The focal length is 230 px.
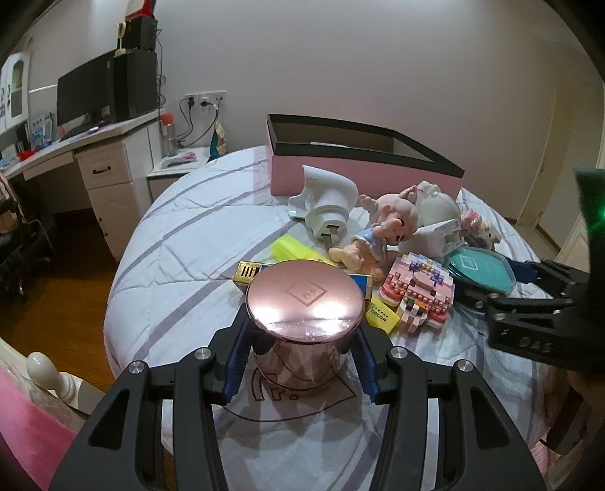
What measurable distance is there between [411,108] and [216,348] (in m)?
1.72

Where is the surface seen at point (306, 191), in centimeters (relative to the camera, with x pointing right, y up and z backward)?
(0.8, 4.8, -19.1)

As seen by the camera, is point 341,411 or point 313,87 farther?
point 313,87

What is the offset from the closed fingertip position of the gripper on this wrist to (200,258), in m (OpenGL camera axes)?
(-0.071, 0.028, -0.031)

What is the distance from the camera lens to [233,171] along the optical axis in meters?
0.29

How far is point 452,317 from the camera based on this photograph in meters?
0.14

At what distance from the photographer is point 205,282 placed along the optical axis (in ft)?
0.48

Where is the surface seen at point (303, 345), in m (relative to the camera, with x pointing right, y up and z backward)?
(0.002, -0.031, -0.070)

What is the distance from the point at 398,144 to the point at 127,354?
21.28 inches

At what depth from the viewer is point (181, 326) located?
118 millimetres

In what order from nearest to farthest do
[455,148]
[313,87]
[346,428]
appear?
[346,428], [313,87], [455,148]

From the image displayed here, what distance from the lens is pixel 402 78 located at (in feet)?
3.58

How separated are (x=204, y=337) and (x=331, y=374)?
70 millimetres

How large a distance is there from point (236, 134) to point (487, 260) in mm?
1394

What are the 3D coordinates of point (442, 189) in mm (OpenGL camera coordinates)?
(209, 86, -281)

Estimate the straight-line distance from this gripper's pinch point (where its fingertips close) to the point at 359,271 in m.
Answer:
0.06

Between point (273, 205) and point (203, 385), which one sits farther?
point (273, 205)

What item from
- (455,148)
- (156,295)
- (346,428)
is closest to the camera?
(346,428)

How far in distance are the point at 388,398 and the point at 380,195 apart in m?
0.26

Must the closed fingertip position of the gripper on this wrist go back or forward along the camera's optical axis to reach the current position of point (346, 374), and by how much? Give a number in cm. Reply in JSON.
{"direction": "back", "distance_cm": 2.4}

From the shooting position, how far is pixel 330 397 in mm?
96

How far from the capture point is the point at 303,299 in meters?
0.08

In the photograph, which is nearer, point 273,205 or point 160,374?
point 160,374

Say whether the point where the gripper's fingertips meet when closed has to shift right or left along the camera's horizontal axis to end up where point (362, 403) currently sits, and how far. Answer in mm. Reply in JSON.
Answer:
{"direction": "right", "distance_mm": 32}

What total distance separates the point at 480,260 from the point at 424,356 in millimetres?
104

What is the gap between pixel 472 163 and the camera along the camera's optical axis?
154.1 cm

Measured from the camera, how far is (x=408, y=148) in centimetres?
39.9
